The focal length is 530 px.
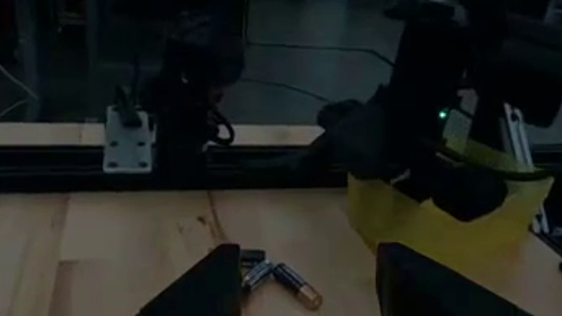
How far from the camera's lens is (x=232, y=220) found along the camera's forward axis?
20.33 inches

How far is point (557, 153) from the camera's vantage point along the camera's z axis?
2.423 ft

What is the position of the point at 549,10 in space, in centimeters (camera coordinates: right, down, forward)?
(27.8, -15.2, 56.0)

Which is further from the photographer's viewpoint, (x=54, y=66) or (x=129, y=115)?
(x=54, y=66)

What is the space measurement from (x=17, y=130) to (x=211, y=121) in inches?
10.18

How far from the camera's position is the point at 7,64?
2.891 m

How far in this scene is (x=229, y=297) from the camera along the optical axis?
0.083 m

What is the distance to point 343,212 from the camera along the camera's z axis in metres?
0.561

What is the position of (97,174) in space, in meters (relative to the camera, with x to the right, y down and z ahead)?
(-0.188, 0.017, 0.532)

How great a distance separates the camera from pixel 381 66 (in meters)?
4.215

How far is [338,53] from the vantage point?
4418 millimetres

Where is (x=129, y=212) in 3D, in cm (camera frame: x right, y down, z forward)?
(-14.7, 5.3, 50.9)

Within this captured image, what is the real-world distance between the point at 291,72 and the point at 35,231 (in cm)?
340.1

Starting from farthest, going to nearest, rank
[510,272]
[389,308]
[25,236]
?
1. [510,272]
2. [25,236]
3. [389,308]

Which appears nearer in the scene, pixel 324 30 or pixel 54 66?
pixel 54 66

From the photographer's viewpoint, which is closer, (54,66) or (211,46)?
(211,46)

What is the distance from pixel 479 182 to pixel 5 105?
275.7 cm

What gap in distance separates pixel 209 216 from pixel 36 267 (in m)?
0.166

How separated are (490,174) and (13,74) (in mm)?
2992

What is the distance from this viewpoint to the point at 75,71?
3.070m

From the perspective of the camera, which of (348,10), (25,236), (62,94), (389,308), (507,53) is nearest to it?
(389,308)

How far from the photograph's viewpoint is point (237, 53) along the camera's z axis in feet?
1.710

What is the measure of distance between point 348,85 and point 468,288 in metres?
3.624
